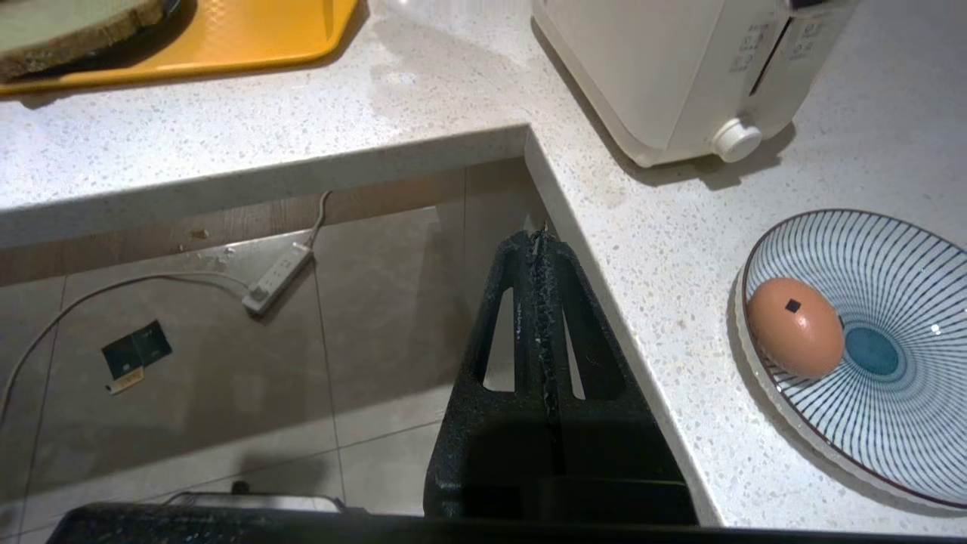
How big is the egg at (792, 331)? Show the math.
Physical size ≈ 4.2 cm
Edge pixels: (767, 357), (825, 299)
Apparent size = sqrt((825 - 767)^2 + (357 - 299)^2) = 82 px
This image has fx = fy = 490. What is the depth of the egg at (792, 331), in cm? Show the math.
Distance = focal length * physical size / apparent size = 490 * 4.2 / 82 = 25.1 cm
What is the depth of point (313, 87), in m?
0.396
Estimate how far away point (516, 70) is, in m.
0.420
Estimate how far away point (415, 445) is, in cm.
103.2
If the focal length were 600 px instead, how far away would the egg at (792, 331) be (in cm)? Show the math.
Distance = focal length * physical size / apparent size = 600 * 4.2 / 82 = 30.7 cm
